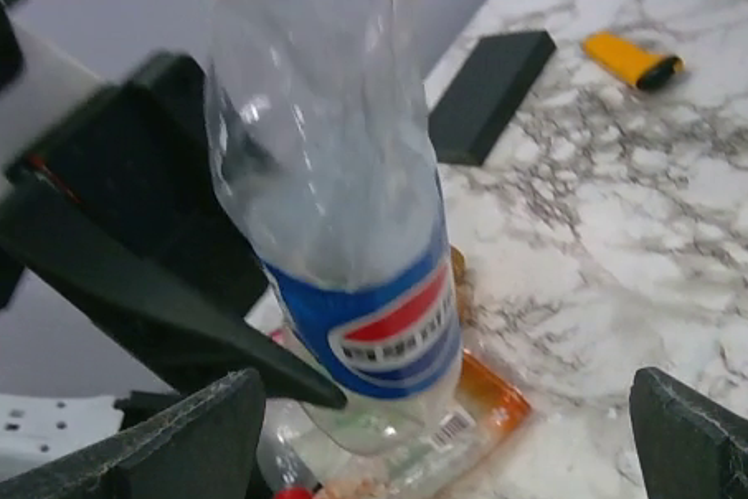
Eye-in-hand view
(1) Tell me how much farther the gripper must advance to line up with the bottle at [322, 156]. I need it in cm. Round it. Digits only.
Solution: 3
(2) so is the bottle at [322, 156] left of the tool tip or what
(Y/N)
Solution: Y
